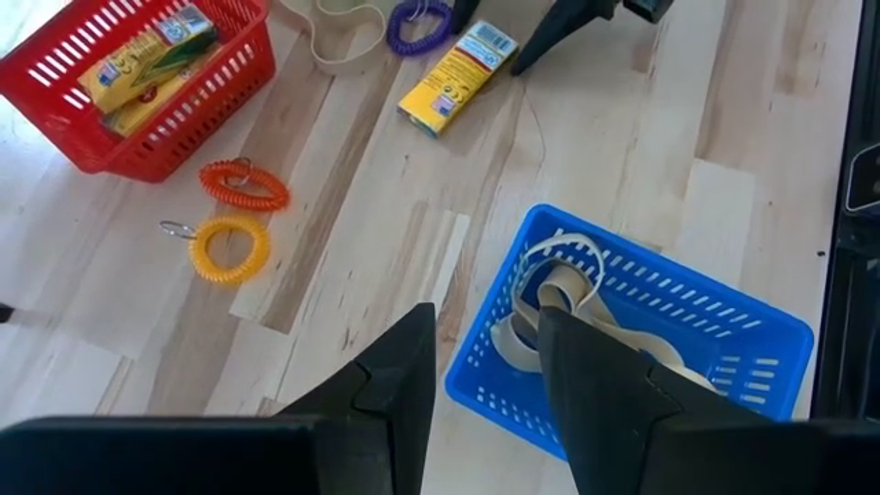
1. Working up from the photo's lower edge, would the orange coil @ x=215, y=176 be met sooner than the yellow coil @ x=234, y=275?
no
2. With x increasing rightward, is the step dx from the yellow coil @ x=234, y=275 to the image centre positive?
yes
3. Is the horizontal gap from the orange coil @ x=215, y=176 to the left edge bigger than half the image width?
no
4. Which side border of the image, left or right, has less space between it and the yellow coil @ x=234, y=275?
left
